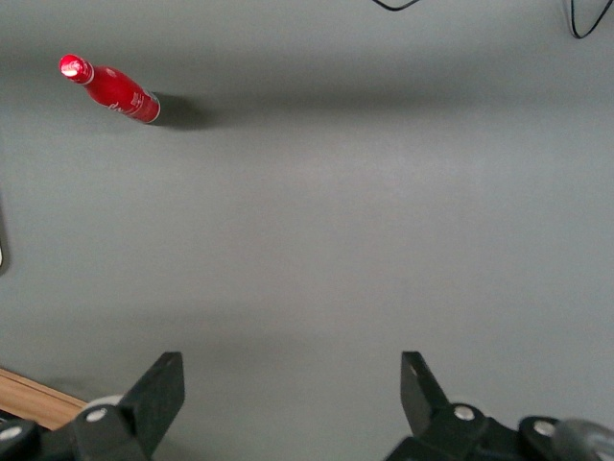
Query: For this image, determine the depth of the surface at (396, 336). Answer in meters. Format: JSON
Result: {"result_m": 0.635}
Query: What is the true 3D distance from the surface at (310, 269) to the surface at (396, 336)? Answer in meters. Format: JSON
Result: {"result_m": 0.185}
Query: How far does the surface at (239, 70) sit from the surface at (437, 308)? Answer in meters. Format: JSON
Result: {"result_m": 0.491}
Query: Camera distance of the surface at (239, 70)? Answer in meters. Format: JSON
Result: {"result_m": 0.573}
Query: Quick check: how far is the surface at (520, 195) from the surface at (221, 109)? Answer in meters. Format: JSON
Result: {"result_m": 0.490}
Query: Compute the depth of the surface at (221, 109) in camera coordinates. Answer in meters. Format: JSON
Result: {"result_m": 0.579}
Query: What distance is the surface at (310, 269) from the camera at? Answer in meters. Format: JSON
Result: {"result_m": 0.614}
Query: Where along the depth axis is the surface at (437, 308), counting from the camera? Answer in meters. Format: JSON
Result: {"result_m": 0.631}
